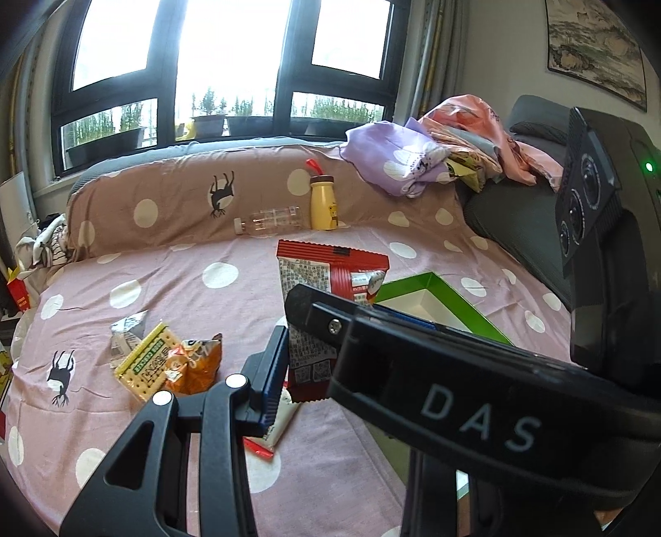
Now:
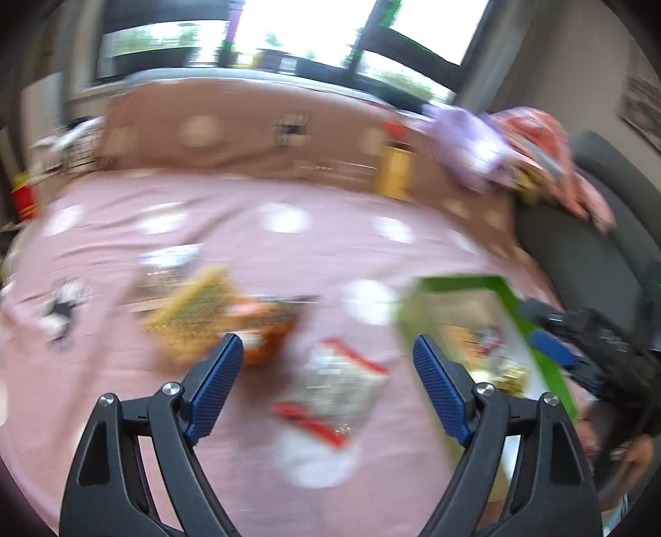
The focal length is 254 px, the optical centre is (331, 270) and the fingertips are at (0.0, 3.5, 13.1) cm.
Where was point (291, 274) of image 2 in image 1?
[226, 320]
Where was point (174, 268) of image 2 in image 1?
[128, 331]
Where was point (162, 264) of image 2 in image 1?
[120, 330]
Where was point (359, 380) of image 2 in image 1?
[282, 399]
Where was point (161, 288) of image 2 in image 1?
[125, 347]
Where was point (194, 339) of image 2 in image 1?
[149, 382]
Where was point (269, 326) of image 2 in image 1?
[186, 365]
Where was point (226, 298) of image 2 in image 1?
[167, 348]
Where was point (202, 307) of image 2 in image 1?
[151, 357]
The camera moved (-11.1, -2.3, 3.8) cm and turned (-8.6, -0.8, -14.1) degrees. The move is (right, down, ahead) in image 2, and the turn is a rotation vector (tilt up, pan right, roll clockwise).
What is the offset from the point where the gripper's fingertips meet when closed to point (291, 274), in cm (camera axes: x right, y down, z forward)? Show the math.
Same point in image 1: (226, 320)
Lens distortion: too large to triangulate
Depth: about 32.1 cm
Right of the camera = (x - centre x) * depth / focal length = (291 - 331) * 32.1 / 254 = -5.1 cm
Down from the camera = (y - centre y) * depth / focal length = (274 - 270) * 32.1 / 254 = 0.5 cm
From the fingertips = (right, down, depth) - fingertips = (-5.1, 0.5, 32.1) - (0.0, 3.5, 13.1) = (-5.1, -3.0, 19.0) cm
Between the fingers? no
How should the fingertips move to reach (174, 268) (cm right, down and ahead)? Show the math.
Same point in image 1: (128, 331)
Lens distortion: too large to triangulate
Depth: about 22.1 cm
Right of the camera: about -15.8 cm
Down from the camera: about -0.2 cm
From the fingertips = (right, down, depth) - fingertips = (-15.8, -0.2, 22.1) - (0.0, 3.5, 13.1) = (-15.8, -3.7, 9.0) cm
Between the fingers? no
